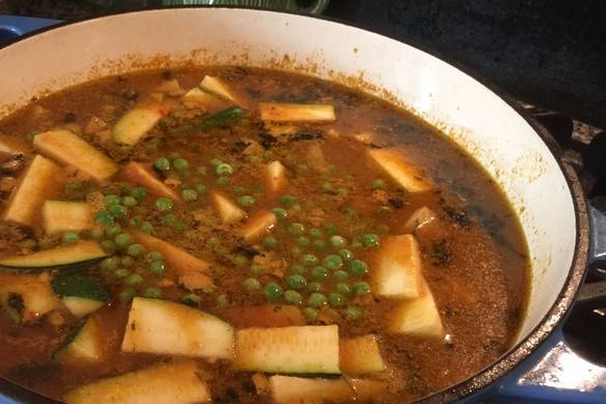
How far does the camera sit from the zucchini slice at <144, 392>?
Options: 6 cm | 23 cm | 45 cm | 12 cm
45 cm
